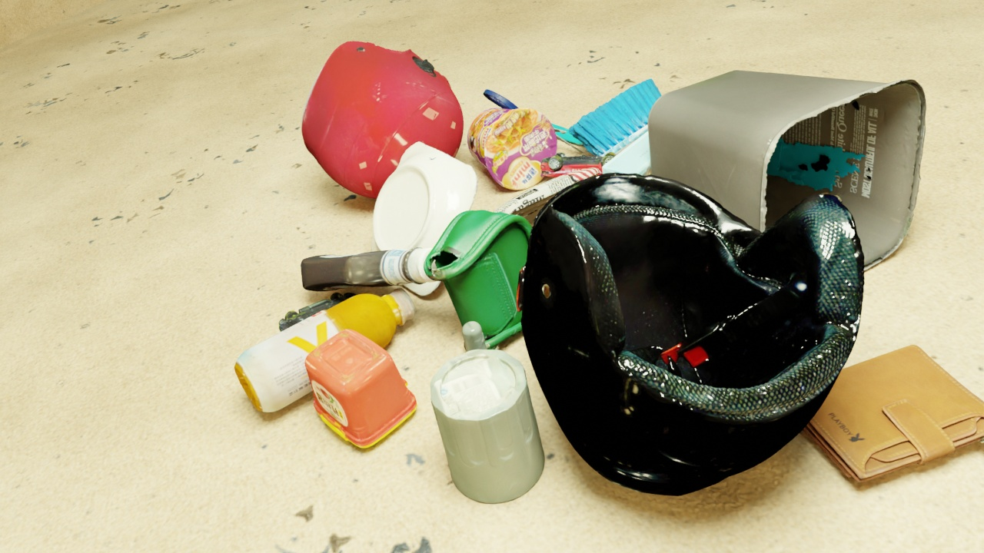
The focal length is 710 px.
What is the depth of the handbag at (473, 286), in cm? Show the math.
Opposite edges: (487, 211), (488, 348)
Actual span parallel to the image plane: about 14.1 cm
Span in pixels = sqrt((488 - 487)^2 + (348 - 211)^2) = 137 px
Depth = focal length * actual span / span in pixels = 710 * 14.1 / 137 = 73.1 cm
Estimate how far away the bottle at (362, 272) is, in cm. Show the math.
Opposite edges: (301, 275), (424, 265)
Actual span parallel to the image plane: about 13.7 cm
Span in pixels = sqrt((424 - 301)^2 + (275 - 265)^2) = 123 px
Depth = focal length * actual span / span in pixels = 710 * 13.7 / 123 = 79.1 cm
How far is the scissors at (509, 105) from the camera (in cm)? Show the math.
Opposite edges: (483, 92), (583, 144)
Actual span parallel to the image plane: about 16.6 cm
Span in pixels = sqrt((583 - 483)^2 + (144 - 92)^2) = 113 px
Depth = focal length * actual span / span in pixels = 710 * 16.6 / 113 = 104.3 cm
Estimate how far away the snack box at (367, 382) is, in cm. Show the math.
Opposite edges: (323, 343), (390, 433)
Actual span parallel to the image plane: about 10.6 cm
Span in pixels = sqrt((390 - 323)^2 + (433 - 343)^2) = 112 px
Depth = focal length * actual span / span in pixels = 710 * 10.6 / 112 = 67.2 cm
